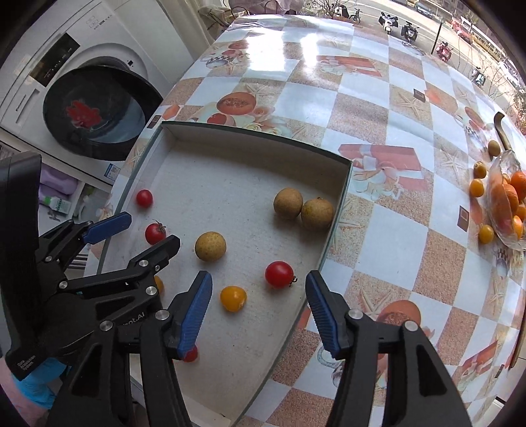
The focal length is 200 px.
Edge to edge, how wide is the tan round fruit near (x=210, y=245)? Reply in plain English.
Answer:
Best guess: 2.6 centimetres.
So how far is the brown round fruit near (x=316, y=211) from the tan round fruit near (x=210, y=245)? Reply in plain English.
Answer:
My estimate is 8.7 centimetres.
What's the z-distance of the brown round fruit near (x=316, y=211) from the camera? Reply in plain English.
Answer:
It's 14.8 centimetres away.
